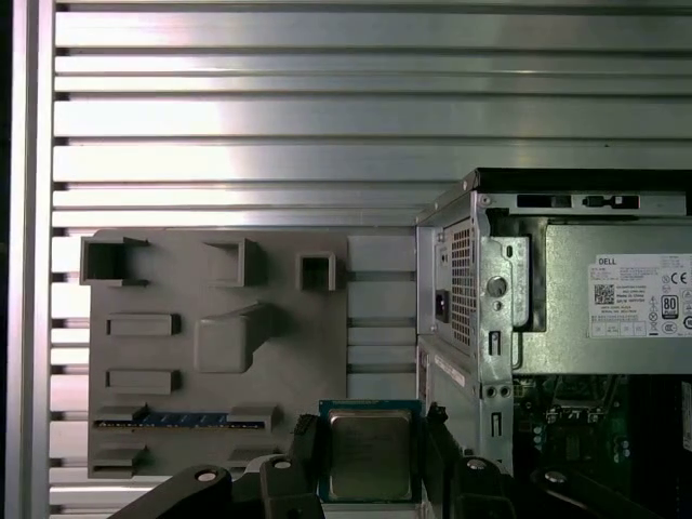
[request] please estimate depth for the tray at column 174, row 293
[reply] 365mm.
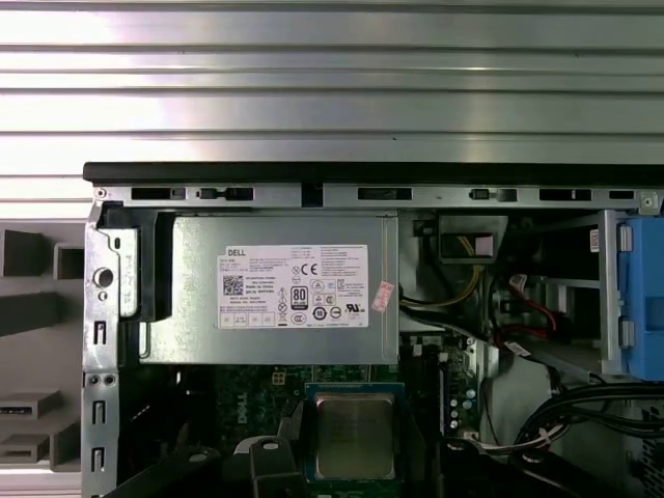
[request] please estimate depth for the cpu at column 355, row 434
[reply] 151mm.
